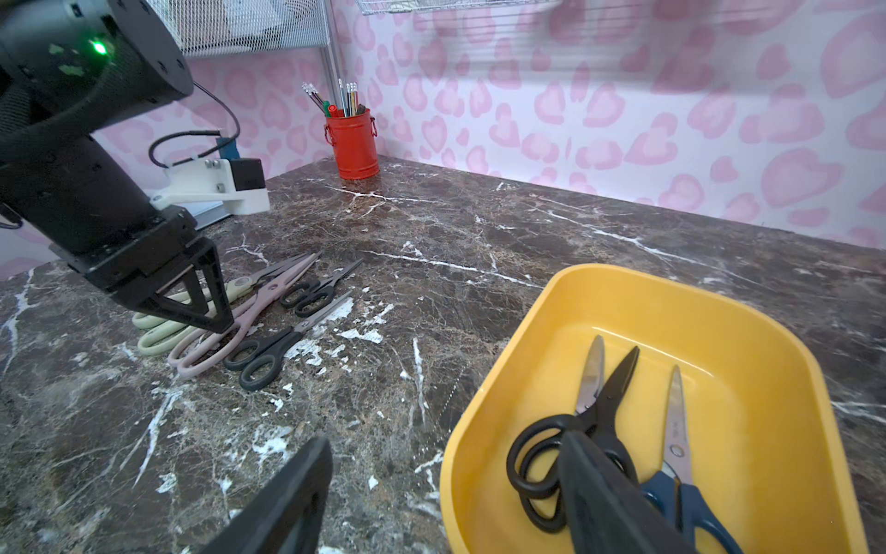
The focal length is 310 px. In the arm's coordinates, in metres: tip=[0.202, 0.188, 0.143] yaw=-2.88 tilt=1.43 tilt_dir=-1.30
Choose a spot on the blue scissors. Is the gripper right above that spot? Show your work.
Blue scissors: pixel (672, 493)
Where the gripper would land: (451, 543)
Gap right in the image ~ 0.133 m
Gap up in the image ~ 0.038 m
Image right, in the arm's axes = (cos(yaw), sin(yaw)) = (cos(-2.88), sin(-2.88)) = (-0.966, -0.259)
Image up, in the arm's axes = (-sin(yaw), cos(yaw)) = (0.259, -0.966)
Move = gap right * image right + gap up * image up = 0.133 * (-0.966, -0.259) + 0.038 * (0.259, -0.966) = (-0.119, -0.071) m
New position = tip + move = (0.202, 0.188) + (-0.119, -0.071) = (0.083, 0.117) m
Distance to move = sqrt((-0.119)**2 + (-0.071)**2) = 0.139 m
Lined up (within 0.02 m)? 0.139 >= 0.02, so no
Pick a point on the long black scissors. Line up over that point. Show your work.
Long black scissors: pixel (601, 397)
Where the gripper would land: (451, 543)
Gap right in the image ~ 0.113 m
Gap up in the image ~ 0.096 m
Image right, in the arm's axes = (cos(yaw), sin(yaw)) = (cos(-2.88), sin(-2.88)) = (-0.966, -0.259)
Image up, in the arm's axes = (-sin(yaw), cos(yaw)) = (0.259, -0.966)
Move = gap right * image right + gap up * image up = 0.113 * (-0.966, -0.259) + 0.096 * (0.259, -0.966) = (-0.084, -0.122) m
New position = tip + move = (0.202, 0.188) + (-0.084, -0.122) = (0.118, 0.066) m
Distance to move = sqrt((-0.084)**2 + (-0.122)**2) = 0.148 m
Lined up already (within 0.02 m)? 0.148 >= 0.02, so no
